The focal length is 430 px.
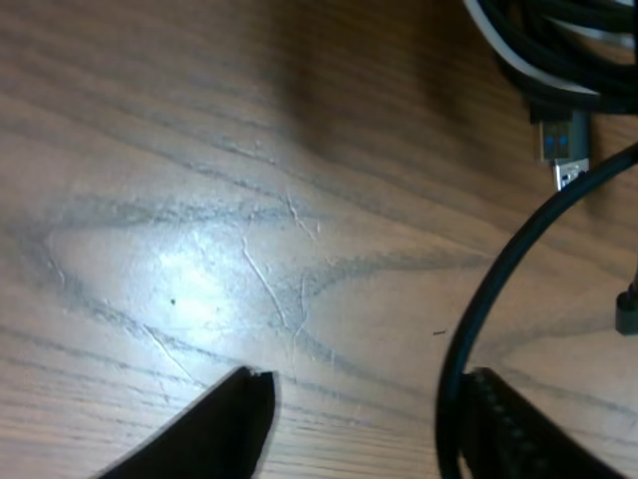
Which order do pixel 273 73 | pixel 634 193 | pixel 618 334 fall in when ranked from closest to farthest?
pixel 273 73 → pixel 634 193 → pixel 618 334

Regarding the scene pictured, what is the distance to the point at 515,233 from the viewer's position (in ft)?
0.56

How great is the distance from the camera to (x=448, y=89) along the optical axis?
0.495 ft

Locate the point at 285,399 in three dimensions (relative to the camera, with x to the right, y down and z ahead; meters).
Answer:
(-0.015, 0.071, 0.194)

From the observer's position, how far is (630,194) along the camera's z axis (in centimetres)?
16.7

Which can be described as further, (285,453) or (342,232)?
(285,453)

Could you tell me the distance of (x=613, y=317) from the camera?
188 mm

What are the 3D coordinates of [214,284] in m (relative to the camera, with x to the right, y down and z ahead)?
(-0.040, 0.017, 0.173)

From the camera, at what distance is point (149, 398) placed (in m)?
0.19

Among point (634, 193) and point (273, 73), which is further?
point (634, 193)

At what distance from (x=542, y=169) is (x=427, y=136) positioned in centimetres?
5.0

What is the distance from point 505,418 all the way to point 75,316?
16.4 cm

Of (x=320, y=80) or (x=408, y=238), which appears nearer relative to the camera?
(x=320, y=80)

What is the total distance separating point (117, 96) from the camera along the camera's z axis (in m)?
0.15

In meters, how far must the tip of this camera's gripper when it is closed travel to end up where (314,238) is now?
0.08

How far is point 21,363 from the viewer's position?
181mm

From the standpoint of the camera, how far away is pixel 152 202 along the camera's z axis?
0.16 metres

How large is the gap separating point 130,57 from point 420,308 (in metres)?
0.14

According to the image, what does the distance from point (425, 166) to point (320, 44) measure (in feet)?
0.19

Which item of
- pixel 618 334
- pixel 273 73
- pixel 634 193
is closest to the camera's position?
pixel 273 73

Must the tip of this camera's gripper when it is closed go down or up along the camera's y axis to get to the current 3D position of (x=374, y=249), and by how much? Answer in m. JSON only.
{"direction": "up", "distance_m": 0.030}

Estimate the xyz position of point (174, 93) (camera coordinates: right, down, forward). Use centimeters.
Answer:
(-4.7, -4.8, 14.8)

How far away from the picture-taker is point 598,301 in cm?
18.5

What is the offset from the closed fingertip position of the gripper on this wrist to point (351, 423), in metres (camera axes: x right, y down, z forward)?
(0.007, 0.052, 0.107)

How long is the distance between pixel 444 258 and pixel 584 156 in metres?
0.06

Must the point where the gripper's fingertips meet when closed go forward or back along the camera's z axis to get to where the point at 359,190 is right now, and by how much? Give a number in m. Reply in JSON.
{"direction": "forward", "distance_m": 0.068}

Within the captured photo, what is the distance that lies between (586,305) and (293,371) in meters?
0.14
